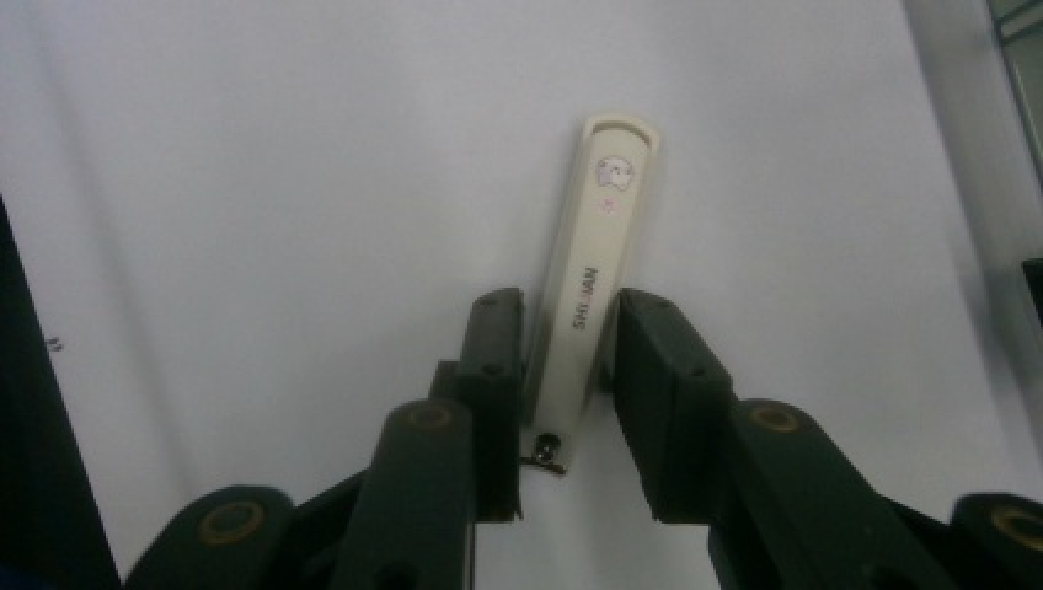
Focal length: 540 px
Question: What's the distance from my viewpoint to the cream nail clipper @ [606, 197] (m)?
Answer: Roughly 0.101 m.

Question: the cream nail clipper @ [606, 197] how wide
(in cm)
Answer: Roughly 1.2 cm.

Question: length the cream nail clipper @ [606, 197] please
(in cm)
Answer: Roughly 6.8 cm.

